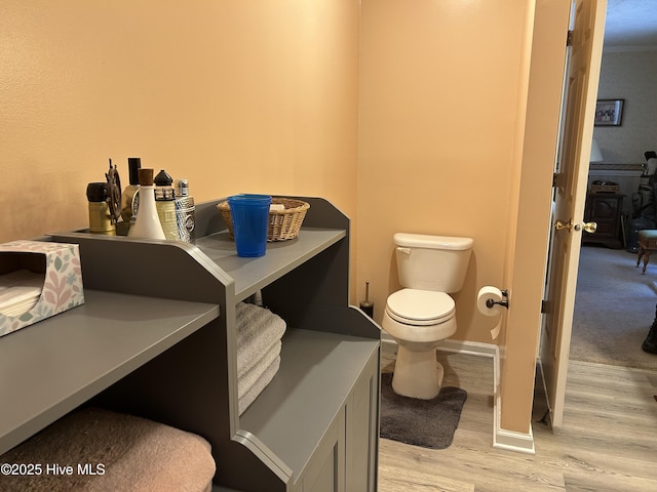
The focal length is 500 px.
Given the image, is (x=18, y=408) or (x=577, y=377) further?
(x=577, y=377)

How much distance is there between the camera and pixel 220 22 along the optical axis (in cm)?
146

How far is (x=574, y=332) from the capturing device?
351cm

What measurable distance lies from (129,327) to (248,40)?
1217 mm

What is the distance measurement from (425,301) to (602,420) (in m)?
0.99

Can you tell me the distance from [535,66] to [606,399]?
5.75 feet

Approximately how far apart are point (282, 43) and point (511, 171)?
1.55m

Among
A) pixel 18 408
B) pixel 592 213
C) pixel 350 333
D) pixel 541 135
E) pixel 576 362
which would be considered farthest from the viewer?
pixel 592 213

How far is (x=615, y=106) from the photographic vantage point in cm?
643

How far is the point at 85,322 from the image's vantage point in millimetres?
721

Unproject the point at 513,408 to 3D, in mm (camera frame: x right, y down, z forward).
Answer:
(808, 709, 2170)

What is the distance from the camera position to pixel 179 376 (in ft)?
2.79

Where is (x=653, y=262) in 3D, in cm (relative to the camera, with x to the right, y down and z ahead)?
(369, 19, 566)

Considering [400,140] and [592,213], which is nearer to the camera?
[400,140]

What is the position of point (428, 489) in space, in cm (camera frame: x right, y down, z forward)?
(39, 94, 192)

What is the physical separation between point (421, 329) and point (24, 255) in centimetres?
189

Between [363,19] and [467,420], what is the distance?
2.27 metres

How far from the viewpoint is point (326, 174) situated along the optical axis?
249cm

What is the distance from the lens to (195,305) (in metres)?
0.78

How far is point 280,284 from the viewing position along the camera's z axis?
147 centimetres

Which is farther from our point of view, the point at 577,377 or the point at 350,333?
the point at 577,377

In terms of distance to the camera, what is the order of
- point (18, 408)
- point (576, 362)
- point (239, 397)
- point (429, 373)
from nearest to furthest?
point (18, 408) < point (239, 397) < point (429, 373) < point (576, 362)

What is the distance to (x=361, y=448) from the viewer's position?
139 centimetres
